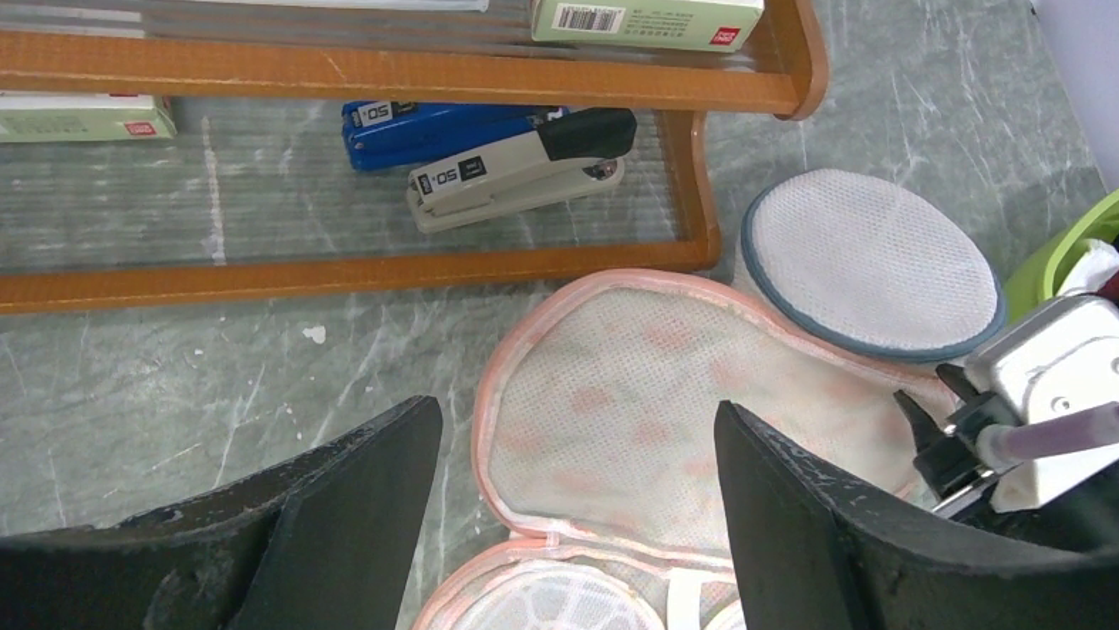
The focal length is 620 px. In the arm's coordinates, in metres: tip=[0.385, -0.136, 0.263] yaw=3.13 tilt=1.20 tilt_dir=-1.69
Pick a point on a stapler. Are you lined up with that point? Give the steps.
Stapler: pixel (550, 165)
Where the gripper would land if lowered straight down: (478, 477)
Error right in the picture ≈ 0.028 m
Error up in the picture ≈ 0.190 m
Picture right, in the arm's axes = (cos(yaw), sin(yaw)) = (cos(3.13), sin(3.13)) = (-1.000, 0.012)
Picture up, in the arm's axes = (-sin(yaw), cos(yaw)) = (-0.012, -1.000)
Move = error right * picture right + error up * picture up = 0.028 * (-1.000, 0.012) + 0.190 * (-0.012, -1.000) = (-0.030, -0.190) m
Target = tip + move = (0.385, -0.136) + (-0.030, -0.190) = (0.355, -0.326) m
Length of the move = sqrt((-0.030)^2 + (-0.190)^2) = 0.192 m
Lined up (within 0.02 m)? 0.192 >= 0.02, so no
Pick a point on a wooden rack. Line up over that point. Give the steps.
Wooden rack: pixel (479, 64)
Where the gripper would land if lowered straight down: (478, 477)
Error right in the picture ≈ -0.026 m
Error up in the picture ≈ 0.170 m
Picture right, in the arm's axes = (cos(yaw), sin(yaw)) = (cos(3.13), sin(3.13)) = (-1.000, 0.012)
Picture up, in the arm's axes = (-sin(yaw), cos(yaw)) = (-0.012, -1.000)
Move = error right * picture right + error up * picture up = -0.026 * (-1.000, 0.012) + 0.170 * (-0.012, -1.000) = (0.024, -0.170) m
Target = tip + move = (0.385, -0.136) + (0.024, -0.170) = (0.409, -0.306) m
Length of the move = sqrt(0.024^2 + (-0.170)^2) = 0.172 m
Lined up before moving (within 0.02 m)? 0.172 >= 0.02, so no
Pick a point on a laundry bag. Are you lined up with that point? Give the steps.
Laundry bag: pixel (600, 598)
Where the gripper would land if lowered straight down: (478, 477)
Error right in the picture ≈ 0.080 m
Error up in the picture ≈ -0.067 m
Picture right, in the arm's axes = (cos(yaw), sin(yaw)) = (cos(3.13), sin(3.13)) = (-1.000, 0.012)
Picture up, in the arm's axes = (-sin(yaw), cos(yaw)) = (-0.012, -1.000)
Move = error right * picture right + error up * picture up = 0.080 * (-1.000, 0.012) + (-0.067) * (-0.012, -1.000) = (-0.079, 0.068) m
Target = tip + move = (0.385, -0.136) + (-0.079, 0.068) = (0.306, -0.068) m
Length of the move = sqrt((-0.079)^2 + 0.068^2) = 0.104 m
Lined up (within 0.02 m)? 0.104 >= 0.02, so no
